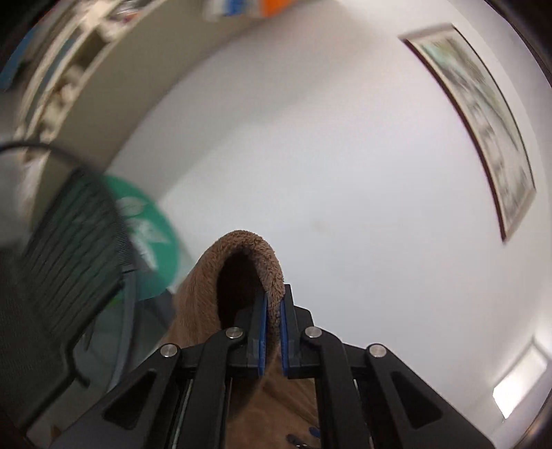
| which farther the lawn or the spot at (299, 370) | not in the image |
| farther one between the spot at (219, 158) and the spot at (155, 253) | the spot at (219, 158) |
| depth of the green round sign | 62.5 centimeters |
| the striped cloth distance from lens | not found |
